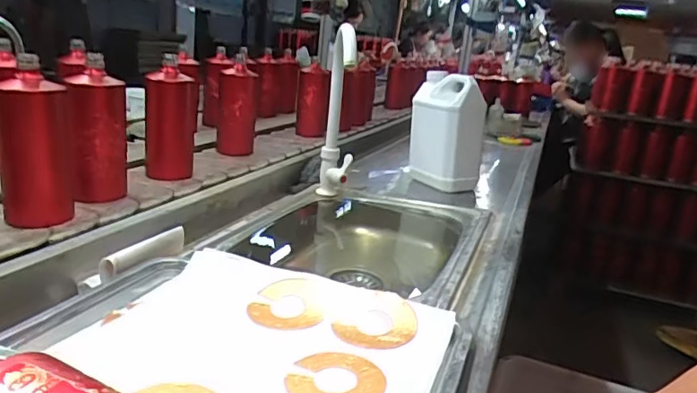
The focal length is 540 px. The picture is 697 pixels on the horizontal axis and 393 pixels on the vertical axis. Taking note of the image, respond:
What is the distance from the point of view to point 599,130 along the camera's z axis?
2091 mm

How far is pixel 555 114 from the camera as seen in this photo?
2748mm

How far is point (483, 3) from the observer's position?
7.293 ft

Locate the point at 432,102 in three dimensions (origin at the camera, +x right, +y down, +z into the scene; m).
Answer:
(0.174, -0.195, 1.127)

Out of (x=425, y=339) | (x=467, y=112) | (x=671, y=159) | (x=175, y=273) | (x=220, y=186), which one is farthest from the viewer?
(x=671, y=159)

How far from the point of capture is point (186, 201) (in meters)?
0.820

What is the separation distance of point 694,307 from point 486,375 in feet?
6.455

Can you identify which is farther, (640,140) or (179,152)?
(640,140)

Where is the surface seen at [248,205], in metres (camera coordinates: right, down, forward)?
(-0.182, 0.017, 0.988)

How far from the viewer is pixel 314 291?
23.26 inches

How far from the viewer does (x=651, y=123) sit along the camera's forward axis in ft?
6.724

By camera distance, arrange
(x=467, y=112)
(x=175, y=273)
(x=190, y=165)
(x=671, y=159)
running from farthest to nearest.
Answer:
1. (x=671, y=159)
2. (x=190, y=165)
3. (x=467, y=112)
4. (x=175, y=273)

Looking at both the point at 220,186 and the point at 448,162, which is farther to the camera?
the point at 448,162

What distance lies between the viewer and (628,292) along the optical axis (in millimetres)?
2146

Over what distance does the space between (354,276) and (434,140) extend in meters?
0.428

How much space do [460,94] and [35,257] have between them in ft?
2.542

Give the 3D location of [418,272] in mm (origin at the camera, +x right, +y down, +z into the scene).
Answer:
(102, 110, 790)

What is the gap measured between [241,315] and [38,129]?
0.377 meters

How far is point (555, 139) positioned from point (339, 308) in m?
2.439

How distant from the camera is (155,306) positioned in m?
0.576

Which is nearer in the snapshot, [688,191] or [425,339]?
[425,339]

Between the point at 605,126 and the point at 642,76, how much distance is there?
10.17 inches

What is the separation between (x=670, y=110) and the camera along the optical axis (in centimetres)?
204.6
